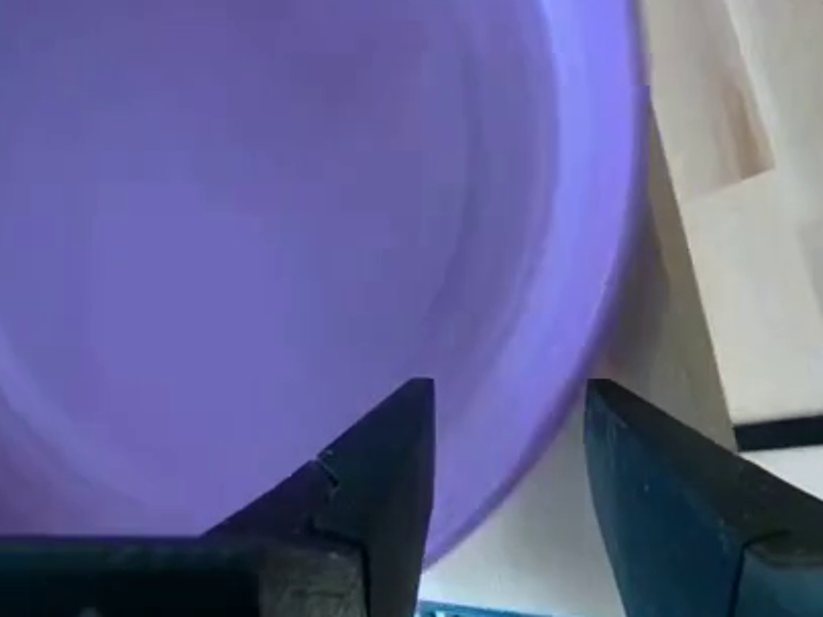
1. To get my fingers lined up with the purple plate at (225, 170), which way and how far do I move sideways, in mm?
65 mm left.
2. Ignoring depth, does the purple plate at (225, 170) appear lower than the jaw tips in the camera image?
No.
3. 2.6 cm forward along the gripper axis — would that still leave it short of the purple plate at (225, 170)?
Yes.
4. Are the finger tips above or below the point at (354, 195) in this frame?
Below.
